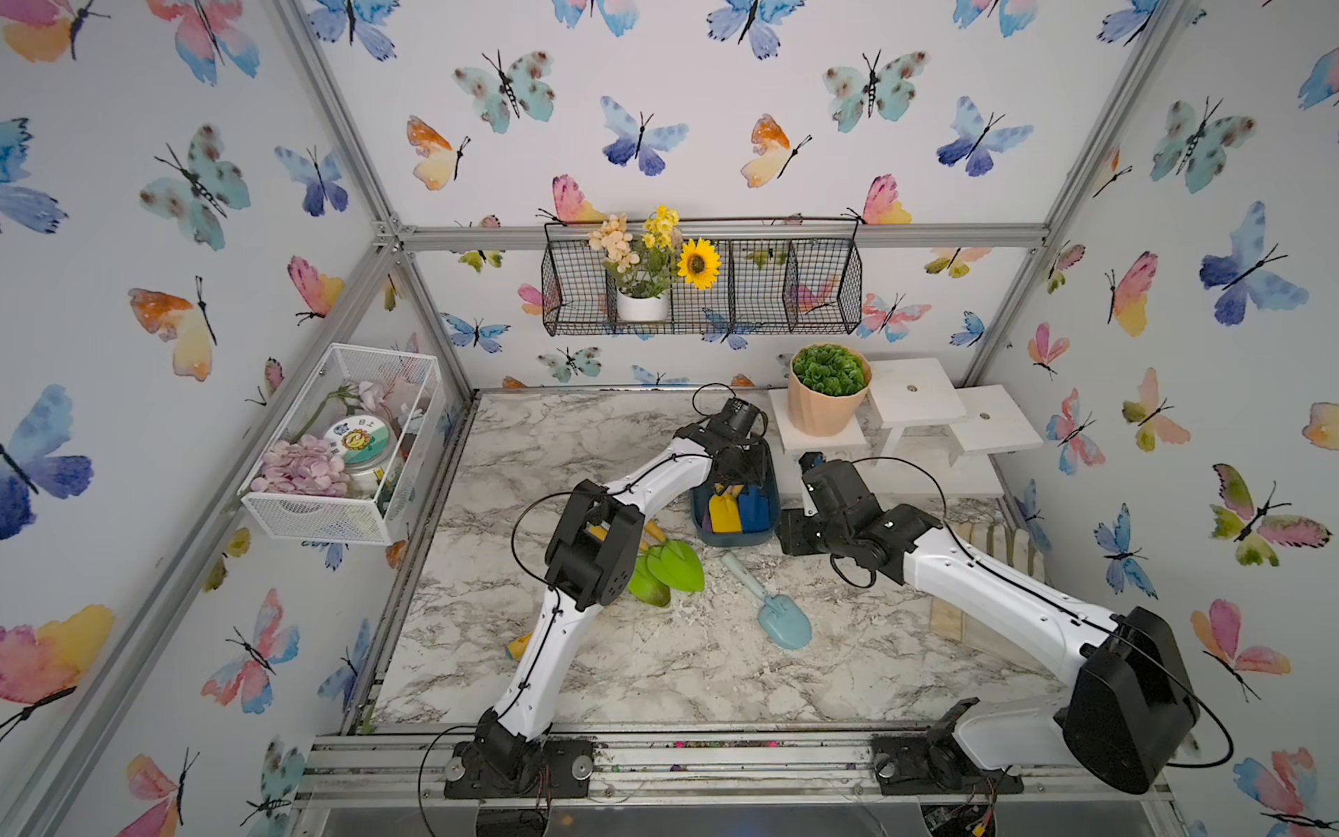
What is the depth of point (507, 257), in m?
1.001
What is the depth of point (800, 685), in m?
0.830
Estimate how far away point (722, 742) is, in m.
0.780
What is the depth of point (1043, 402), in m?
0.998
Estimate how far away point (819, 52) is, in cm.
76.7
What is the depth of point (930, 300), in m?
1.077
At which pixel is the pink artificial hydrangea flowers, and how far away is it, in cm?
(308, 464), 60.9 cm
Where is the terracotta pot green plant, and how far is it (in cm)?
(829, 382), 85.2 cm
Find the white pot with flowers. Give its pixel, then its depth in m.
(651, 255), 0.873 m
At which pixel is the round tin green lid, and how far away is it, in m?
(366, 444), 0.664 m
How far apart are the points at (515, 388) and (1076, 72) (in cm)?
118.0
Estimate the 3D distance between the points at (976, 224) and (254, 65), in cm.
111.6
